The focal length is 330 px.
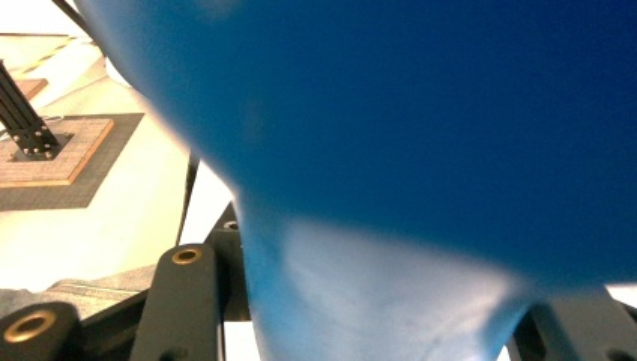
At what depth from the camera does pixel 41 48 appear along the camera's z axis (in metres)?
2.118

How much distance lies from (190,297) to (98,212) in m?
1.243

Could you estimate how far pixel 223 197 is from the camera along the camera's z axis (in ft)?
0.820

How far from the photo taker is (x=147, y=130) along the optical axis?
1427 millimetres

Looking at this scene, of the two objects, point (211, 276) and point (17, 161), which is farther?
point (17, 161)

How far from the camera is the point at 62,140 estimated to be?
1347mm

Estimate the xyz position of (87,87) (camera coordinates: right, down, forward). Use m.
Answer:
(-1.224, -0.489, 1.724)

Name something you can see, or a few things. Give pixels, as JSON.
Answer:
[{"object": "bottle", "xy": [419, 113]}]

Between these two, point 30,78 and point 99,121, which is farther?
point 30,78

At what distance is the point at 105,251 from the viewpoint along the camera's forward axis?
974 mm

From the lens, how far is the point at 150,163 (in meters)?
1.266

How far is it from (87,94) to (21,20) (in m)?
1.326

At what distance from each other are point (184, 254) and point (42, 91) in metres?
2.206

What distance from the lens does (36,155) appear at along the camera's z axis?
50.03 inches

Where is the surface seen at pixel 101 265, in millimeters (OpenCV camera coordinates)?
(-628, 248, 940)

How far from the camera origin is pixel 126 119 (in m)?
1.494

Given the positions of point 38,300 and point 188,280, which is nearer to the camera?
point 188,280

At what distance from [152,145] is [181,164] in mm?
200
